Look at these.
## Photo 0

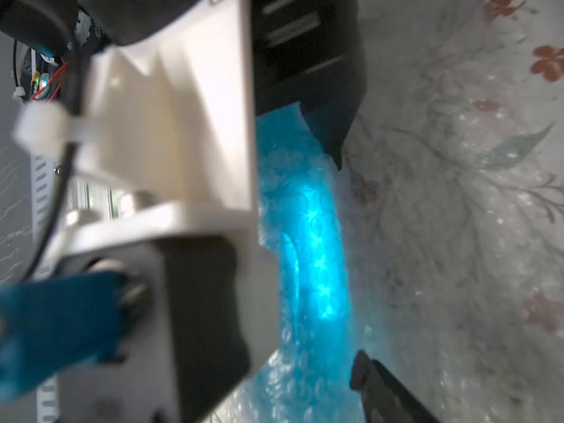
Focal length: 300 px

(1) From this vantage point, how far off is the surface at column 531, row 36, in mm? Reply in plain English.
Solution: 148 mm.
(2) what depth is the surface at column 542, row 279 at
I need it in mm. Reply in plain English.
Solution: 138 mm, roughly.
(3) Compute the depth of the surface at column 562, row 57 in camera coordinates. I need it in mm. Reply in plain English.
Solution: About 143 mm from the camera.
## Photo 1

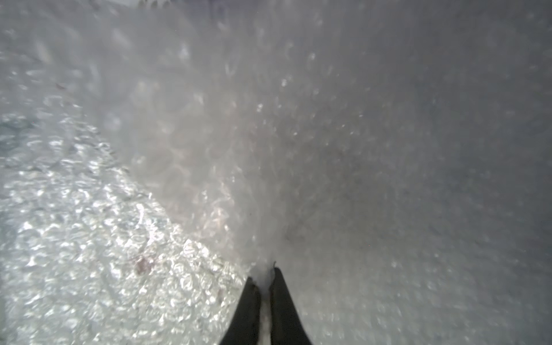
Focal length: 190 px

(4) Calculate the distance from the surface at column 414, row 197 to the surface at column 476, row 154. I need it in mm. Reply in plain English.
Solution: 46 mm or so.
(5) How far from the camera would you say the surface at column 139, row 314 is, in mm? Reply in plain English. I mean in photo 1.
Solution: Roughly 110 mm from the viewpoint.
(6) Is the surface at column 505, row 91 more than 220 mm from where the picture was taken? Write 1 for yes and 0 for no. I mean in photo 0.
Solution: 0
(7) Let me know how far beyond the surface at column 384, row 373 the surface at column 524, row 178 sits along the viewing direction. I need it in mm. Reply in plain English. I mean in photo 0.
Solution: Approximately 59 mm.
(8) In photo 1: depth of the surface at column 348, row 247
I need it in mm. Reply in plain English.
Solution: About 120 mm from the camera.
